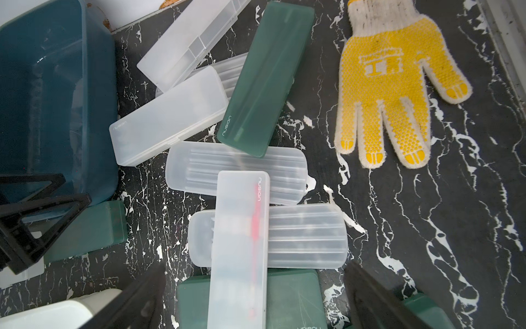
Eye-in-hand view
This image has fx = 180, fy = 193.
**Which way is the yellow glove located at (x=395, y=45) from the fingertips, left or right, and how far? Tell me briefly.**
0.188 metres right, roughly.

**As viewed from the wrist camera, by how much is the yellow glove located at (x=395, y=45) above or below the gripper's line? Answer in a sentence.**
Moving 0.113 metres up aligns it.

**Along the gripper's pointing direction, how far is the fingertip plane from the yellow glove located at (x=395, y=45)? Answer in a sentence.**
The yellow glove located at (x=395, y=45) is 0.230 metres ahead.

